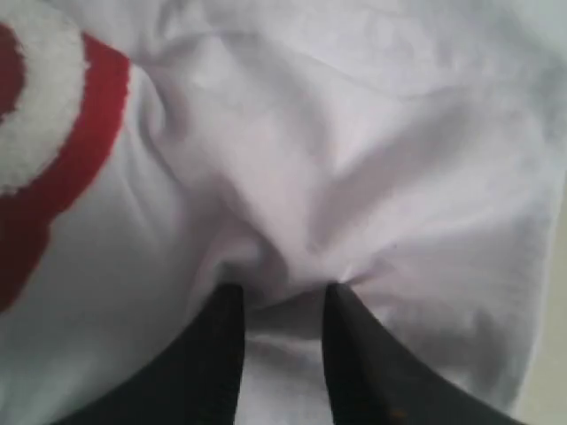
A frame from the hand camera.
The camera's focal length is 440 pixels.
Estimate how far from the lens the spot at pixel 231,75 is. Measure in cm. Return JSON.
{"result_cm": 12.3}
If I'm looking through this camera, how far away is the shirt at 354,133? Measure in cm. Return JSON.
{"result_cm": 12.7}
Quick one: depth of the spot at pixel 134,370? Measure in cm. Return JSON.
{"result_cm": 11.3}
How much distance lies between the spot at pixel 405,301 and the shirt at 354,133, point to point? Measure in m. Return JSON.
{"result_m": 0.051}
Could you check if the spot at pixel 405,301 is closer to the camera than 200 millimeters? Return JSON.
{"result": true}
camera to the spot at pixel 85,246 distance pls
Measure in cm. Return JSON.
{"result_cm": 11.5}
